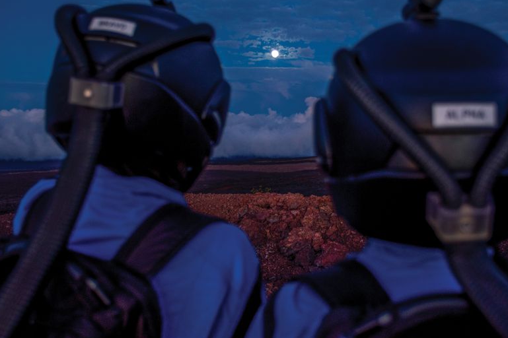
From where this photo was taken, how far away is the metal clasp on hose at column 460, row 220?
Approximately 33.5 inches
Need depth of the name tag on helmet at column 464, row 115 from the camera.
Approximately 34.7 inches
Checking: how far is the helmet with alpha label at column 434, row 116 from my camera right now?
Approximately 34.7 inches
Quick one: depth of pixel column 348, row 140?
Approximately 38.4 inches
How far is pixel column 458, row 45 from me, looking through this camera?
Approximately 37.6 inches
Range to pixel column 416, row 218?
Approximately 36.0 inches
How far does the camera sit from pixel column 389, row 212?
Approximately 36.6 inches
